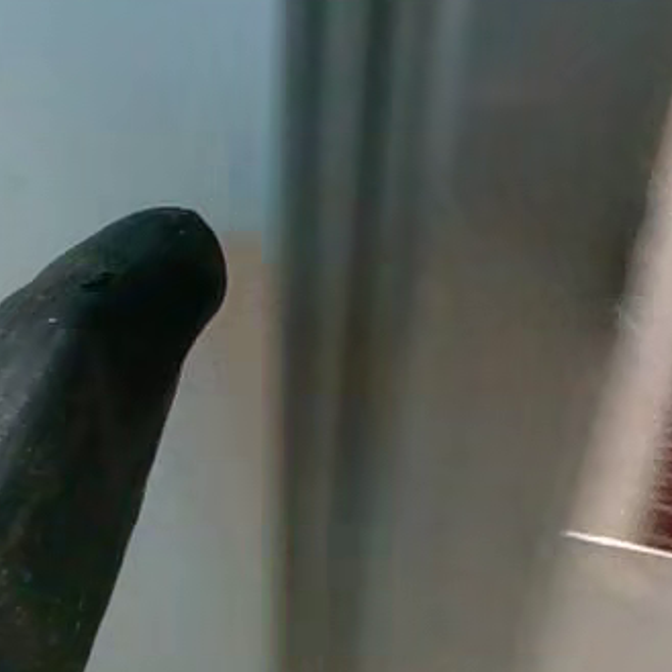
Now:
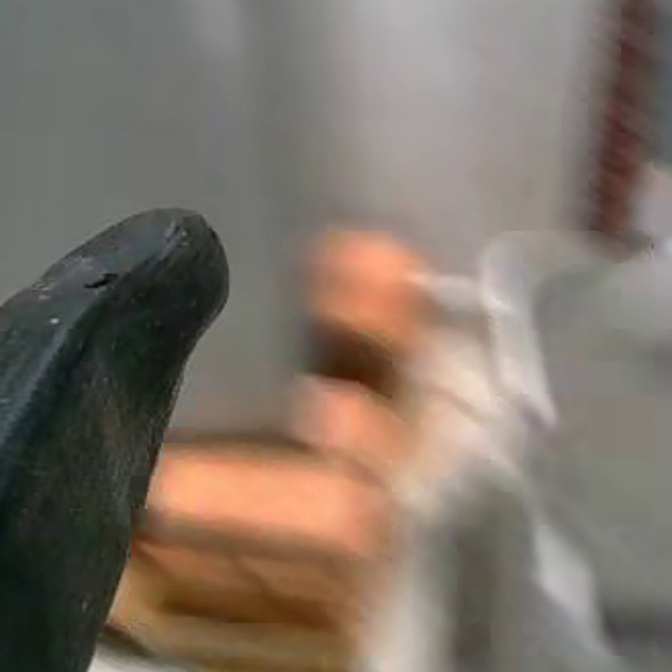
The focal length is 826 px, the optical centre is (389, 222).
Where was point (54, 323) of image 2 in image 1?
on the gripper
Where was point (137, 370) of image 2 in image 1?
on the gripper
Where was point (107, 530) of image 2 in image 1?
on the gripper
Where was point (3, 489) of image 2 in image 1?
on the gripper
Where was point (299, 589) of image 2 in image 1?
out of view
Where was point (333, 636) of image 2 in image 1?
out of view
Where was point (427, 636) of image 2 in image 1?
out of view
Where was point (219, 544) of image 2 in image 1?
out of view
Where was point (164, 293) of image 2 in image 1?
on the gripper
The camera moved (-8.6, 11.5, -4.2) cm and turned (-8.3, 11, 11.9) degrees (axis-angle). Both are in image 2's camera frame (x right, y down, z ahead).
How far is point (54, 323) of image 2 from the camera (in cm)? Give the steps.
In image 1: it moves with the camera, so can't triangulate
Depth: about 7.1 cm
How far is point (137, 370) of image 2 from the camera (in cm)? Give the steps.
In image 1: it moves with the camera, so can't triangulate
Depth: about 8.1 cm
